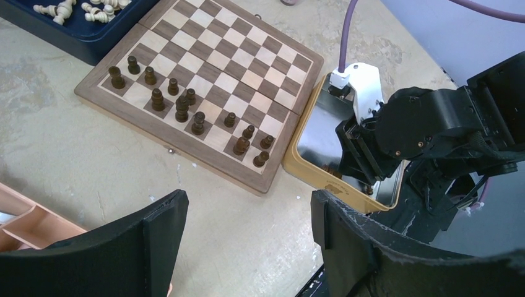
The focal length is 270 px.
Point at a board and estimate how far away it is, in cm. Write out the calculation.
Pixel: (207, 46)
Edge pixels: (126, 35), (295, 126)
Size in the image = √((295 − 126)² + (126 − 35)²) = 192 px
Real size ≈ 28.4 cm
Depth = focal length × real size ÷ size in the image = 270 × 28.4 ÷ 192 = 39.9 cm
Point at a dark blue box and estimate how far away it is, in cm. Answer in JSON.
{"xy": [86, 38], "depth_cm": 33.4}
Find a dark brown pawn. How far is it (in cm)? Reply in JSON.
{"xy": [117, 80], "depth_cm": 34.2}
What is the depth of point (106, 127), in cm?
35.9
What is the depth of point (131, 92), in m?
0.361
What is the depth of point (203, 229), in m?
0.355
